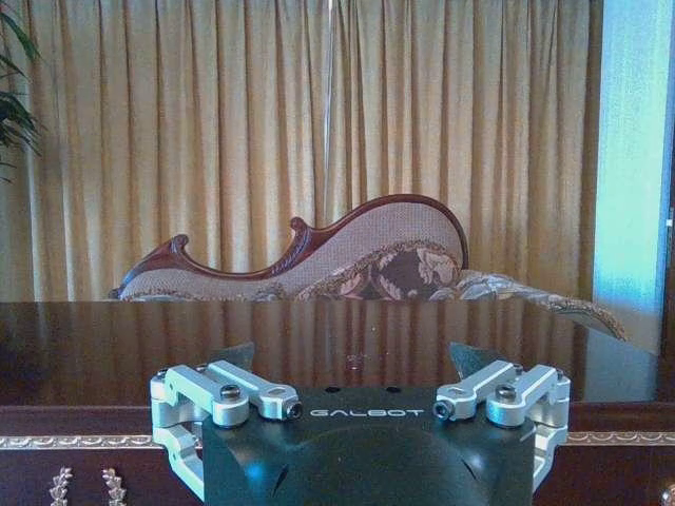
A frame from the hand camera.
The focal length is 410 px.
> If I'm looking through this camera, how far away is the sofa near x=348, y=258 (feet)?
6.2 feet
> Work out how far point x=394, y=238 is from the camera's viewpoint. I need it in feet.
6.2 feet
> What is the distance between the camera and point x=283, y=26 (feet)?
7.9 feet
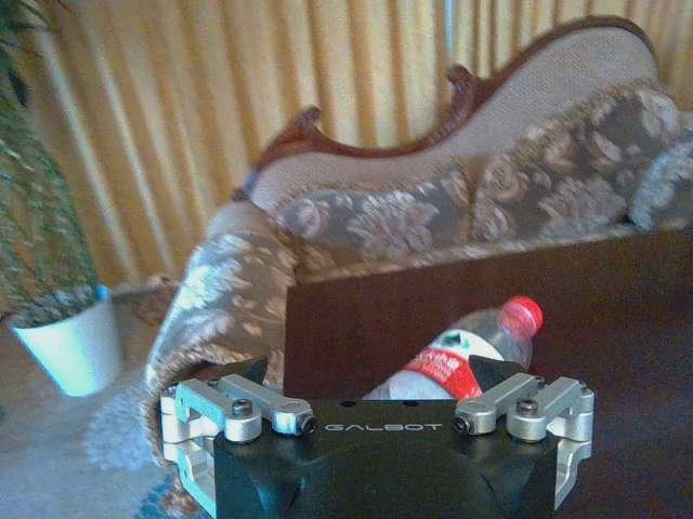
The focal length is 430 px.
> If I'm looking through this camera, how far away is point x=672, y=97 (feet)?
4.7 feet
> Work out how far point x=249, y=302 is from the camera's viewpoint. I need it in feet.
3.1 feet
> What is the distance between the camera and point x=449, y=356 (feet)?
0.9 feet
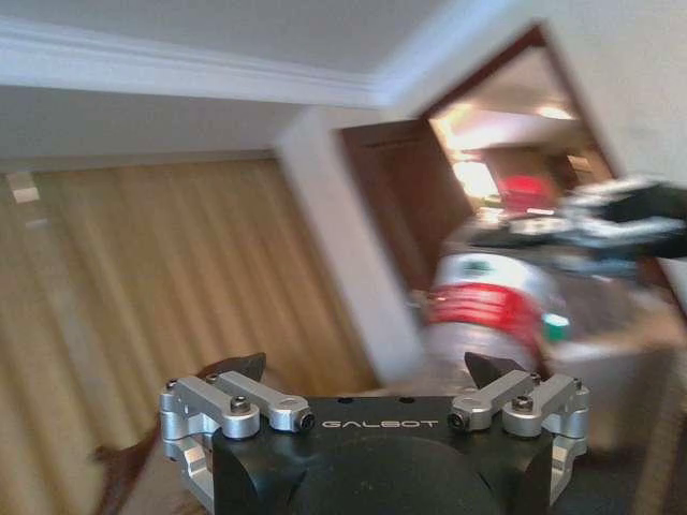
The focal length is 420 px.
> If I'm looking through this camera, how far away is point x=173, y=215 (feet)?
8.5 feet
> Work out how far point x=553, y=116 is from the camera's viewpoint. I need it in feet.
7.9 feet
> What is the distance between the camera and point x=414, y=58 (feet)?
9.1 feet
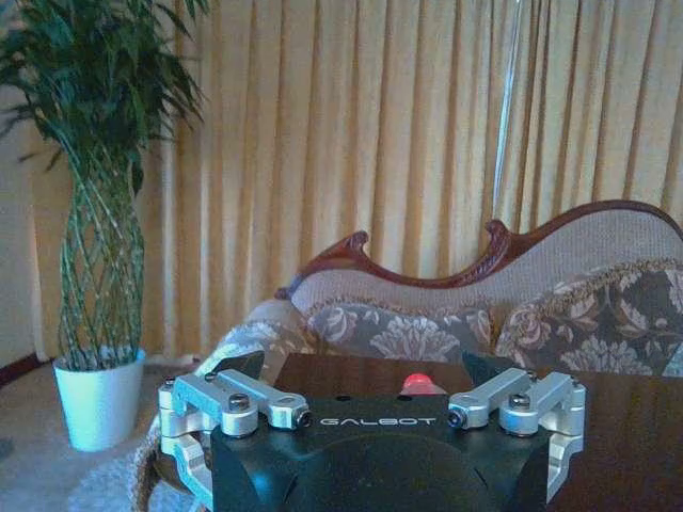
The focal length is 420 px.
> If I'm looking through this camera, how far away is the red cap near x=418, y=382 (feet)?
1.3 feet
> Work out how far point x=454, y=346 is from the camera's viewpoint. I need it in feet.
4.9 feet
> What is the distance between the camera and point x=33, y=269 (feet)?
7.5 feet
